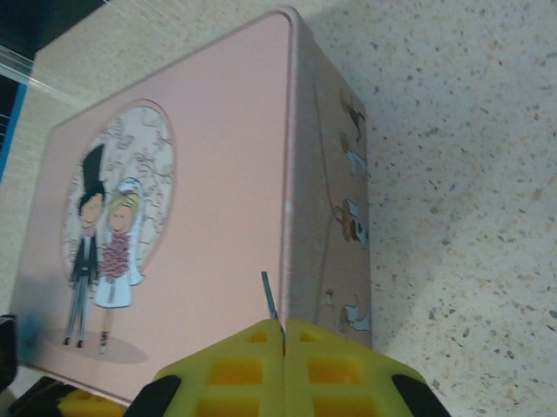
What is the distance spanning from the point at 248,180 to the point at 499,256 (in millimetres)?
120

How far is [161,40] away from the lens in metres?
0.379

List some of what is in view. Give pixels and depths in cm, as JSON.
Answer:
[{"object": "pink box", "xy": [200, 217], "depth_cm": 14.8}, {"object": "key", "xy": [269, 297], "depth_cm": 11.9}]

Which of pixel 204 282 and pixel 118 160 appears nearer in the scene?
pixel 204 282

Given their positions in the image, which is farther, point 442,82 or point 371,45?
point 371,45

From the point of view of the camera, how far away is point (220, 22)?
32.3cm

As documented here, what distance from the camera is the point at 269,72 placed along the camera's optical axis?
14.3 cm

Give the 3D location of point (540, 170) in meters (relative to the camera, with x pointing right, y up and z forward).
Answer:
(0.119, 0.019, 0.154)

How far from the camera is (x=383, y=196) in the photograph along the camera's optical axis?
7.63 inches

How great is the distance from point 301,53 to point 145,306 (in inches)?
5.20

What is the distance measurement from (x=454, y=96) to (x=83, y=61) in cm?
52.4

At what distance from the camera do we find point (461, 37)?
0.188m

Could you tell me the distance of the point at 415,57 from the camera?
0.660 ft

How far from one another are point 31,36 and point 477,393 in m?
0.802

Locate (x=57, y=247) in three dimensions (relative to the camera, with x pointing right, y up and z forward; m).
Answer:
(-0.146, -0.023, 0.222)

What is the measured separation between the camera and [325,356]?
0.072 m

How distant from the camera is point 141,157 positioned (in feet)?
0.609

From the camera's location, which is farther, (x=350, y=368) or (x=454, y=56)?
(x=454, y=56)
